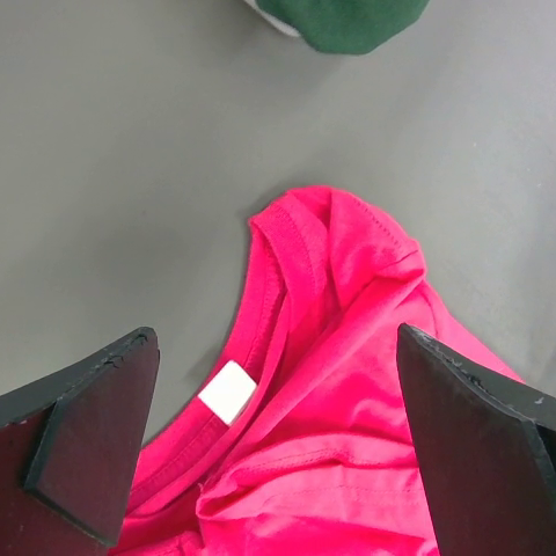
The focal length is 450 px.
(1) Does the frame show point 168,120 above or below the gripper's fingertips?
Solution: above
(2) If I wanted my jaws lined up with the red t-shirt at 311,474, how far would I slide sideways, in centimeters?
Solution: right by 2.0 cm
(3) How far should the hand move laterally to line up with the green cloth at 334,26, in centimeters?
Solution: right by 2.2 cm
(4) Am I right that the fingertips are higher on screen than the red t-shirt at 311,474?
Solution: yes
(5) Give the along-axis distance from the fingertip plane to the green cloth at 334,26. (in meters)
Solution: 0.106 m
